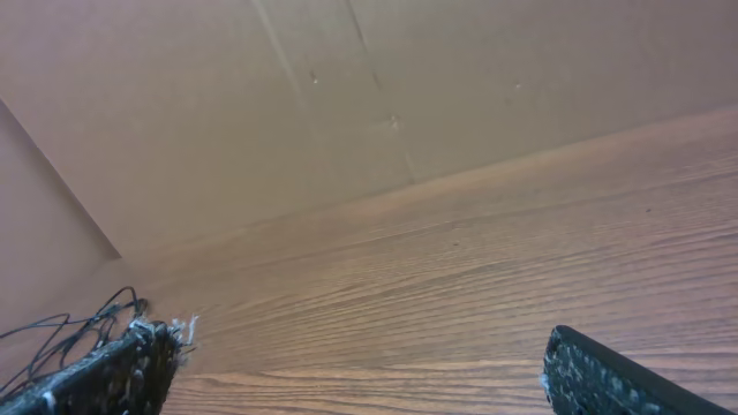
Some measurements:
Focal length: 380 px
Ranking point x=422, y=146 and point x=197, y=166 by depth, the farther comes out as point x=197, y=166.
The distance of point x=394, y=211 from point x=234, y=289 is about 27.3 cm.
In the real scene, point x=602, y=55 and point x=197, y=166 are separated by 71.2 cm, point to point.
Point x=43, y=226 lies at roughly 92.8 cm from the camera.
